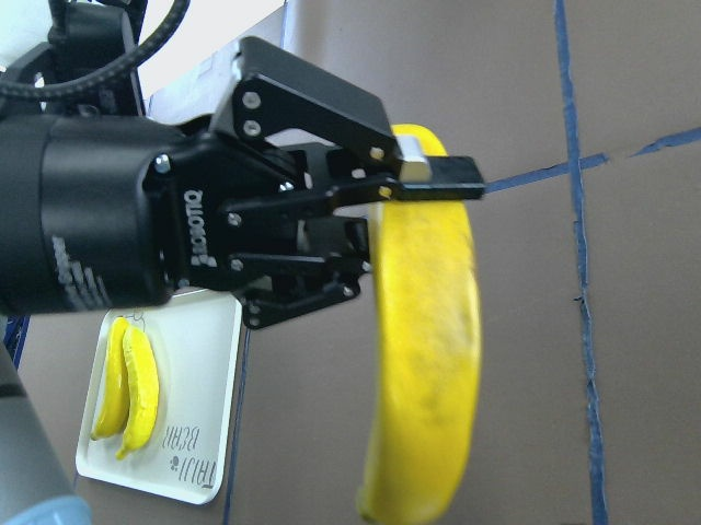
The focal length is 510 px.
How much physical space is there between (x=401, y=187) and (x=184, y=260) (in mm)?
86

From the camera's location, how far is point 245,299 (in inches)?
8.34

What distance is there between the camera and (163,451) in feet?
2.223

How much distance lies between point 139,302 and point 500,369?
0.308 metres

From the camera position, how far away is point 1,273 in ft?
0.550

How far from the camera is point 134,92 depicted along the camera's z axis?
0.738 feet

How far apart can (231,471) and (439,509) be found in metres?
0.463

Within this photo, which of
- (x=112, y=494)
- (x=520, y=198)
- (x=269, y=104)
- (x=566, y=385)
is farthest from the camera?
(x=112, y=494)

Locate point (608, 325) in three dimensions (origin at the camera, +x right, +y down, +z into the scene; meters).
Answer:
(0.186, 0.047, 0.366)

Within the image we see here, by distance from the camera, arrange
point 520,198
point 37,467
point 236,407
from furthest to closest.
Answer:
point 236,407, point 520,198, point 37,467

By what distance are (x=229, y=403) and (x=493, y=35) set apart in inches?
19.77

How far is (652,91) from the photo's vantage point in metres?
0.390

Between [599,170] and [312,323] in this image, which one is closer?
[599,170]

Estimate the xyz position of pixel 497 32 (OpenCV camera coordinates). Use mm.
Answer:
(145, -227, 502)

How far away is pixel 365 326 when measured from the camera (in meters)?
0.513

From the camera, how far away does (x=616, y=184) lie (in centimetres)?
38.9

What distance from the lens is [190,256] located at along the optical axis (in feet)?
0.631

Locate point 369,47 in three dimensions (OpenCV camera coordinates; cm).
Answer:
(2.2, -26.3, 62.4)

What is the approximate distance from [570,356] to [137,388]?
57.6 centimetres

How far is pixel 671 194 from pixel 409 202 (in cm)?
27.0

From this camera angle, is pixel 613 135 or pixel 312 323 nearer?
pixel 613 135

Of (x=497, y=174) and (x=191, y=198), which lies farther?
(x=497, y=174)

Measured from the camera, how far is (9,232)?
0.542 feet
